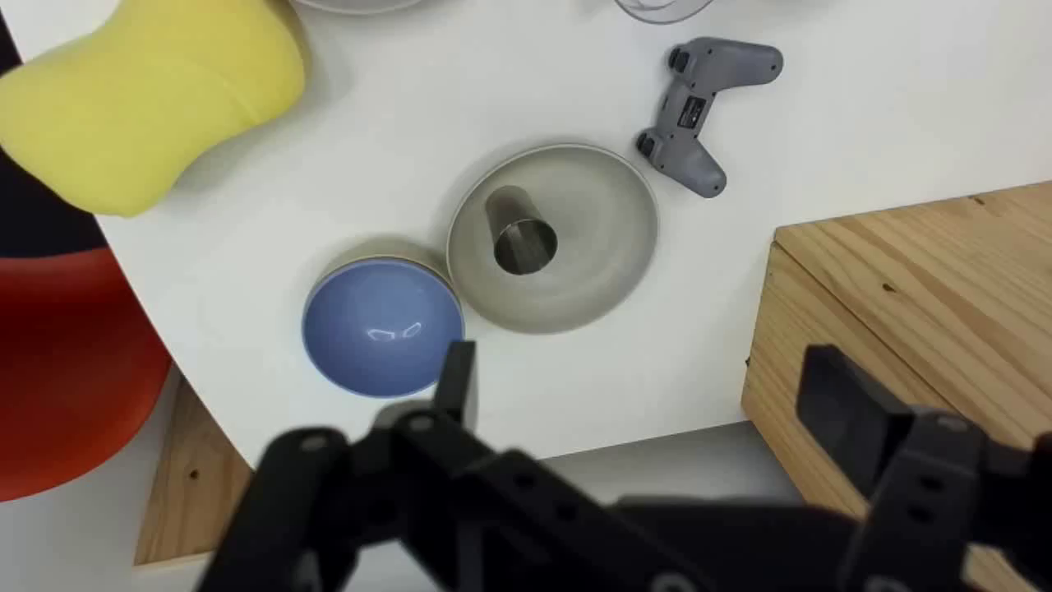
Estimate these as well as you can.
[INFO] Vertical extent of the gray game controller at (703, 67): 1.6 in
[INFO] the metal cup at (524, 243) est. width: 2.0 in
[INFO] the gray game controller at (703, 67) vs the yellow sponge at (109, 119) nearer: the yellow sponge
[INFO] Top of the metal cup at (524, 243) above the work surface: 3.8 in
